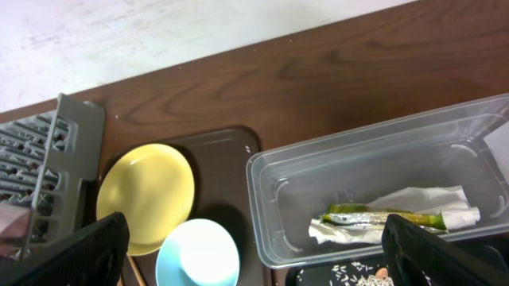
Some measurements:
Please tell me the depth of the dark brown serving tray at pixel x=218, y=151 as seen from the camera. Round it.
45 cm.
The dark brown serving tray at pixel x=218, y=151, relative to the gripper: left side or right side?
Left.
